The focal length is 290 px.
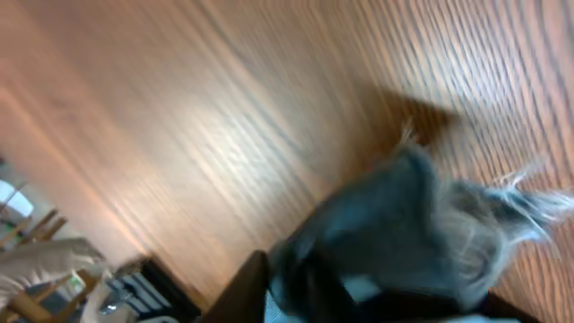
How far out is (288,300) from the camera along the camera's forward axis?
0.212 ft

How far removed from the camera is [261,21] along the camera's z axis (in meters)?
0.165

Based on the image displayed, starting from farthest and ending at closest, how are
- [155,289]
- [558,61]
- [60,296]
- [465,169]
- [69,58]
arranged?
[60,296]
[155,289]
[69,58]
[465,169]
[558,61]

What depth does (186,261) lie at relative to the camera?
0.930 ft

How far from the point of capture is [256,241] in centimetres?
24.9

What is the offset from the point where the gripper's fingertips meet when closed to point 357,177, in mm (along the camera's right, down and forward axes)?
(48, -24, 104)

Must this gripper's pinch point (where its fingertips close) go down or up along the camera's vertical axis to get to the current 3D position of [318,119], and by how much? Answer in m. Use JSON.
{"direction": "up", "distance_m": 0.061}

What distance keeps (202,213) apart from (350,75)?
0.536ft

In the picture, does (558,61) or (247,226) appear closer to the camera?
(558,61)

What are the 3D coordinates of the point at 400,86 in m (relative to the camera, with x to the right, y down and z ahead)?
(0.064, -0.043, 0.166)

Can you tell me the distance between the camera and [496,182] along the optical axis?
179 mm

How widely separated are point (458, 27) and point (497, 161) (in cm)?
8.3

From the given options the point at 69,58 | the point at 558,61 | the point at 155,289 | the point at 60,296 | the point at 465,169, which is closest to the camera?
the point at 558,61

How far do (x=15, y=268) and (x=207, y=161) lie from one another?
906 mm

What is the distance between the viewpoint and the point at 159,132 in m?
0.218

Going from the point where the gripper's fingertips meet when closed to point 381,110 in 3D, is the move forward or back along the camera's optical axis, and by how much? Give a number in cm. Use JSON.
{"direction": "forward", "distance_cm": 7.9}

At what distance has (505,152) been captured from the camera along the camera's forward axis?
0.557 ft

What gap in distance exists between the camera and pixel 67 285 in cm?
188.8

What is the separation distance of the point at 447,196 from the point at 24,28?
0.308 meters

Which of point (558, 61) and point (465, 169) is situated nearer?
point (558, 61)

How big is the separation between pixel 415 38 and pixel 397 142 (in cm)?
6.0

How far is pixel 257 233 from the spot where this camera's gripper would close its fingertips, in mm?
154

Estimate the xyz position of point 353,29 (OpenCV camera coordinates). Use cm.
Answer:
(3.6, -7.2, 15.7)

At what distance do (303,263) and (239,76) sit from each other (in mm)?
136

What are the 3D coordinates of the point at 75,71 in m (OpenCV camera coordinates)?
(-0.153, -0.066, 0.208)

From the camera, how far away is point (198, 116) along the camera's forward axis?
204mm
